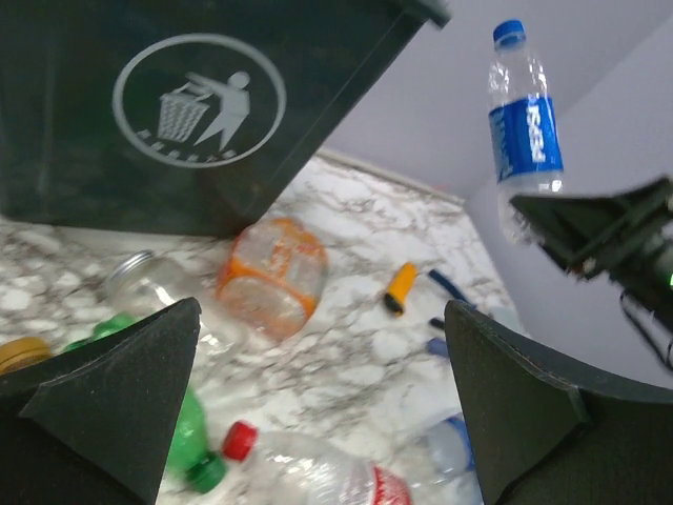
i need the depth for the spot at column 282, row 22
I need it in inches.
11.2 inches
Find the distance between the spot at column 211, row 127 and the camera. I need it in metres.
0.346 metres
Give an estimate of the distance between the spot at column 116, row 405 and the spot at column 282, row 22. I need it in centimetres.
27.5 centimetres
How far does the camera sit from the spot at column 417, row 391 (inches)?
21.7 inches
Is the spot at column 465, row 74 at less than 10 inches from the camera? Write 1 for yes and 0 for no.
0
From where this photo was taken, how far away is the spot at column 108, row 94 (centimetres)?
29.2 centimetres
